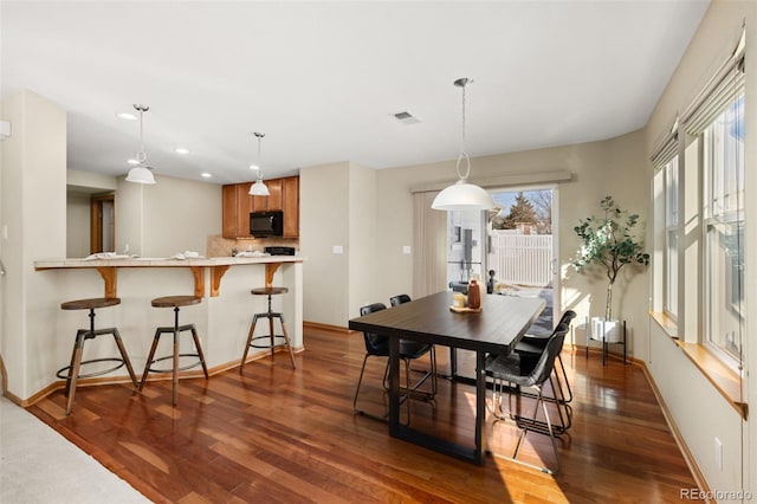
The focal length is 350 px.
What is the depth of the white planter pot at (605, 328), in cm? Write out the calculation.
Edges: (590, 329), (623, 329)
Actual size ≈ 36.1 cm
Size in the image = 623 - 590 = 33 px
Distance from the camera = focal length × actual size / size in the image = 350 × 36.1 / 33 = 382.9 cm
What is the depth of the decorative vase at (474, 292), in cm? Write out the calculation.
Edges: (473, 278), (474, 310)
Actual size ≈ 25.1 cm
Size in the image = √((474 - 473)² + (310 - 278)²) = 32 px
Distance from the camera = focal length × actual size / size in the image = 350 × 25.1 / 32 = 274.5 cm
